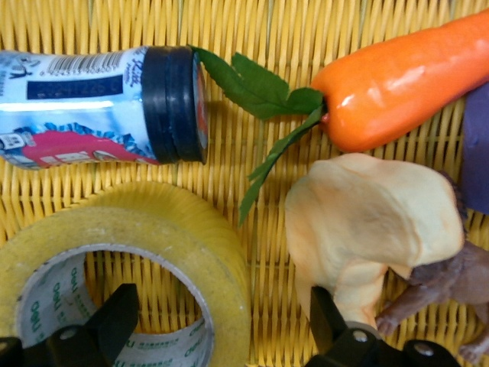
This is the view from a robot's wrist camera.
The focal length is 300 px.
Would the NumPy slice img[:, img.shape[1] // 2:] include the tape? no
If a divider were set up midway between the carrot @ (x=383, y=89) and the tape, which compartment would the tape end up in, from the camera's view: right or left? left
